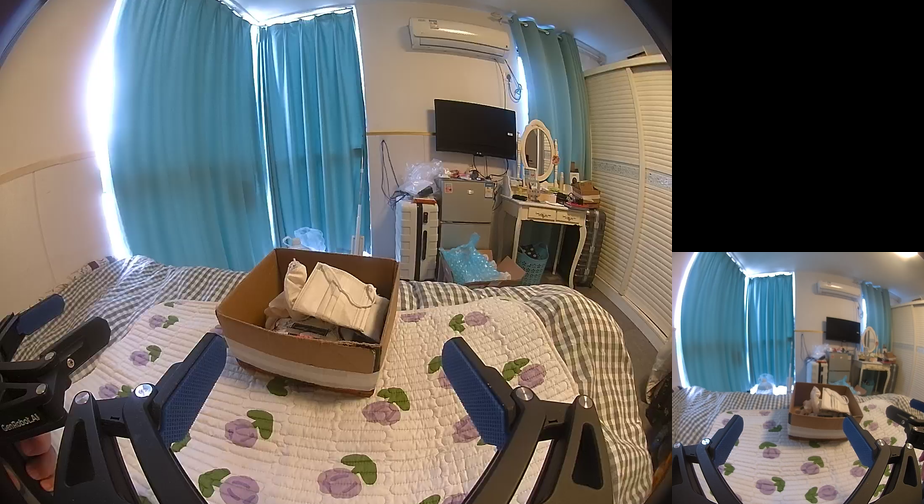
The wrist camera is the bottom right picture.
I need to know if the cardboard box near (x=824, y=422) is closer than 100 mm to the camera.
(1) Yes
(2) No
2
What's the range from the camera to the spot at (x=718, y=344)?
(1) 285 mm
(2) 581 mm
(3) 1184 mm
3
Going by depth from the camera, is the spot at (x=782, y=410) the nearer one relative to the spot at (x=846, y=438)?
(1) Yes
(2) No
2
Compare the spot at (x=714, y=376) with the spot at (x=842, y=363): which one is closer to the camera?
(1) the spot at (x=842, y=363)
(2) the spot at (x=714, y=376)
2
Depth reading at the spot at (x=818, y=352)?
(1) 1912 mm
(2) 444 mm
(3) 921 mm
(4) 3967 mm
1
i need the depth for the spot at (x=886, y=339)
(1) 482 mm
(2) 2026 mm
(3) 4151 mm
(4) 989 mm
2
